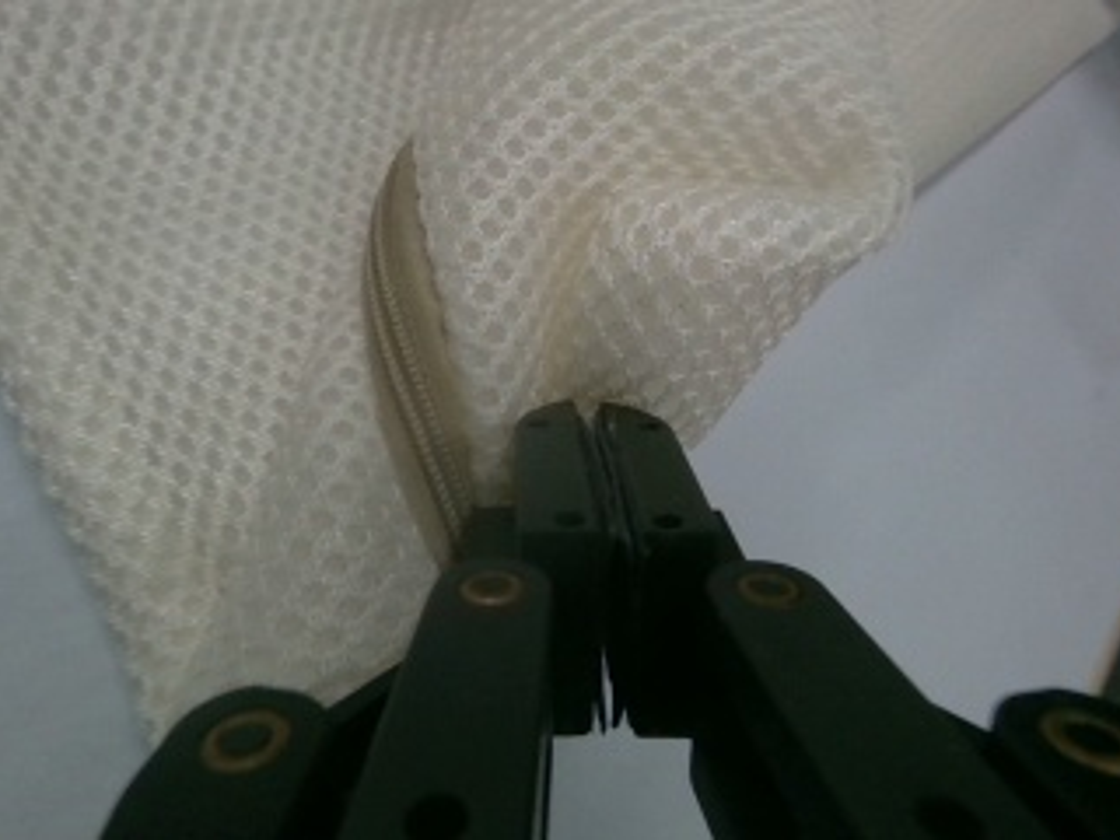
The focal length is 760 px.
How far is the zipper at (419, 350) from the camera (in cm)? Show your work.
Physical span ≈ 1.1 cm
Opposite edges: (371, 360), (447, 346)
Span in pixels = sqrt((447 - 371)^2 + (360 - 346)^2) = 77 px
Depth = focal length * physical span / span in pixels = 760 * 1.1 / 77 = 10.9 cm
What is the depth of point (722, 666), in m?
0.067
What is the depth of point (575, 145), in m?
0.107
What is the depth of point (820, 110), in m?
0.107
